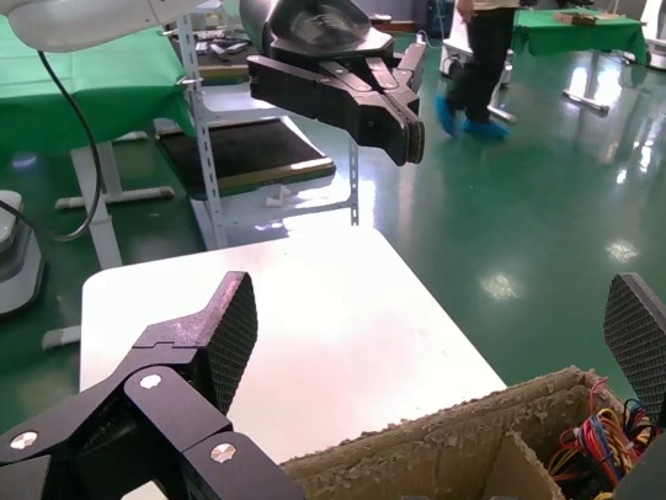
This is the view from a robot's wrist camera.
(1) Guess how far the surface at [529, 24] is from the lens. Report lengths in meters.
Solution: 3.07
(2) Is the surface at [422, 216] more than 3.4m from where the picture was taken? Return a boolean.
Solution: False
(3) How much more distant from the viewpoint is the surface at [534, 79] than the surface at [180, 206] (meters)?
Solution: 1.68
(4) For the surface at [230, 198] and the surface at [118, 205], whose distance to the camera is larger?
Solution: surface at [118, 205]
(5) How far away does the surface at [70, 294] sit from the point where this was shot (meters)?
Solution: 2.01
